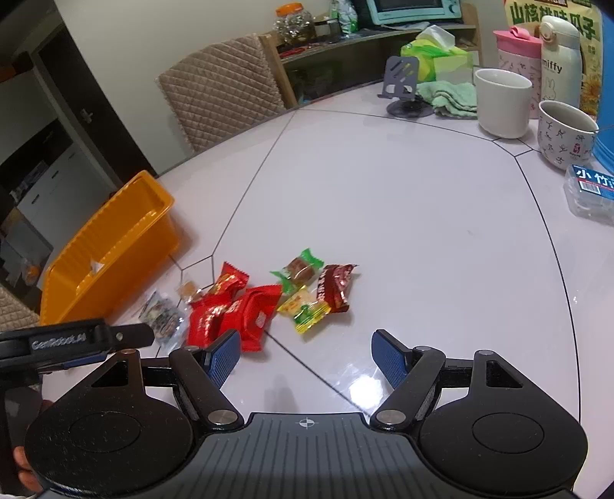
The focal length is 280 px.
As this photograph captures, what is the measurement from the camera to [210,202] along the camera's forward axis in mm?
408

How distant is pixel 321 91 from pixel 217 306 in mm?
1273

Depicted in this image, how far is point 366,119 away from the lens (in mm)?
430

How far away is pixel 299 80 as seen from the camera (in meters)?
1.120

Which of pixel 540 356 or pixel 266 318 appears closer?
pixel 540 356

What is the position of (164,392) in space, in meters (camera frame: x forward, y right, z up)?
(0.212, -0.126, -0.113)

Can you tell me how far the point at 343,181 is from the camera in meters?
0.338

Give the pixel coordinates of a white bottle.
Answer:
[560, 58]

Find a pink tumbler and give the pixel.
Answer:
(516, 58)

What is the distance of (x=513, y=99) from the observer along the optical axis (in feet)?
0.801

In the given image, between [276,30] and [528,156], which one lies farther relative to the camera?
[276,30]

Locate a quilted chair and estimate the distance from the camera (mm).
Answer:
[219, 96], 951 mm

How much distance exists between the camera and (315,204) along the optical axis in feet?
1.068

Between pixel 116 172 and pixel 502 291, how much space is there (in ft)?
11.536

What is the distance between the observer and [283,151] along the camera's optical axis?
1.429 ft

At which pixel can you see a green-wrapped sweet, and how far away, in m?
[299, 267], 0.253 m

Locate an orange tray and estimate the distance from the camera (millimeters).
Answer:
(115, 230), 427 millimeters

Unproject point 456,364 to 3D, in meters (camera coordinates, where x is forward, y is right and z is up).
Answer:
(0.082, 0.050, -0.033)

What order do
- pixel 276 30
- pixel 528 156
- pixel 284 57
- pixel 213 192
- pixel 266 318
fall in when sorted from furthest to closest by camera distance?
pixel 276 30
pixel 284 57
pixel 213 192
pixel 528 156
pixel 266 318

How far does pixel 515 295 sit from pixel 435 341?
81 mm

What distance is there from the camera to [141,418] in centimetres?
5.0

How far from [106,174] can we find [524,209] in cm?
343.9

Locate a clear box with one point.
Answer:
(589, 196)
